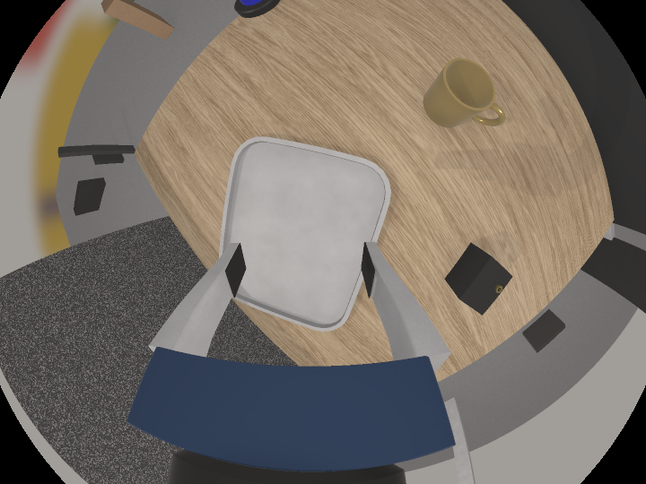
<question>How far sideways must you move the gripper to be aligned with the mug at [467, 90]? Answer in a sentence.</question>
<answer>Measured sideways from the fingers, the position of the mug at [467, 90] is 20.7 centimetres to the right.</answer>
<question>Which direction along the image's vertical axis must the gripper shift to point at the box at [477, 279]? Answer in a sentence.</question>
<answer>In the camera picture, the jaws need to travel toward the box at [477, 279] by going down.</answer>
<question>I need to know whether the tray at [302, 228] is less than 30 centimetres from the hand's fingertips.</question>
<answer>yes</answer>
